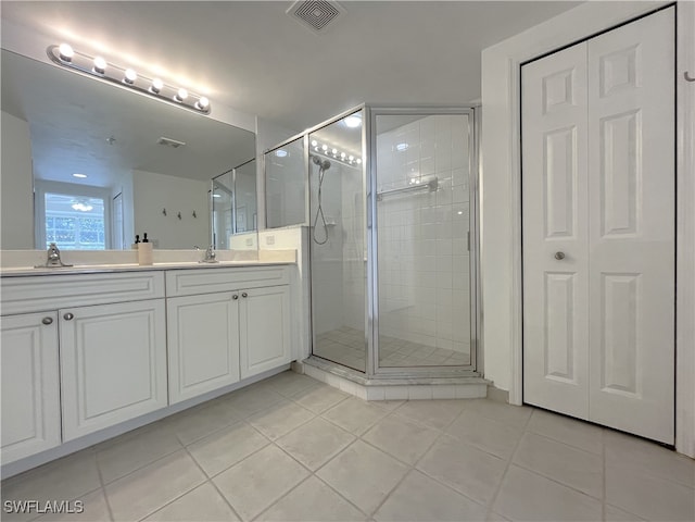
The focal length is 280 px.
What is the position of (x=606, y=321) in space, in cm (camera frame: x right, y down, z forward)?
(133, 31, 145)

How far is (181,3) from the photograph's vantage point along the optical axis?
1.42 metres

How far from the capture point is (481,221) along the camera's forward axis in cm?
180

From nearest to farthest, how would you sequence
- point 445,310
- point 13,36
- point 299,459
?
1. point 299,459
2. point 13,36
3. point 445,310

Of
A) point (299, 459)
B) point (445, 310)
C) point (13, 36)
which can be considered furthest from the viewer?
point (445, 310)

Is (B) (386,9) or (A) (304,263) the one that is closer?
(B) (386,9)

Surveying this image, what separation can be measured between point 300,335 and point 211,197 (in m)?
1.31

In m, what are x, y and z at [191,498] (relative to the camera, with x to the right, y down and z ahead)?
(-0.59, 0.89, 1.06)

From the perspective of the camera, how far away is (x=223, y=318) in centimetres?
179

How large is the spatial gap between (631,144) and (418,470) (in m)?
1.81

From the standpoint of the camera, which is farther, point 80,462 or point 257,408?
point 257,408

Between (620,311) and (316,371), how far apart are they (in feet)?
6.04

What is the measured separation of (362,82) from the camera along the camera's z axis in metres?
2.12

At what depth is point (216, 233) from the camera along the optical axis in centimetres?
229

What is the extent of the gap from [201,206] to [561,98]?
2.42 metres

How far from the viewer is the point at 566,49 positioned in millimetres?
1521

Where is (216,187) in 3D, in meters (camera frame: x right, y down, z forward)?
(-1.06, -0.59, 2.29)

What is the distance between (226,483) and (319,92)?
2.49 meters

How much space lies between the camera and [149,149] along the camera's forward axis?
197cm

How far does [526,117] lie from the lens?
1.64 metres

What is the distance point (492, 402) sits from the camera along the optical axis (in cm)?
173

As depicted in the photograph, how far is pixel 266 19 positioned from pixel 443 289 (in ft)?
7.40

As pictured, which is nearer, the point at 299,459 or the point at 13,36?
the point at 299,459
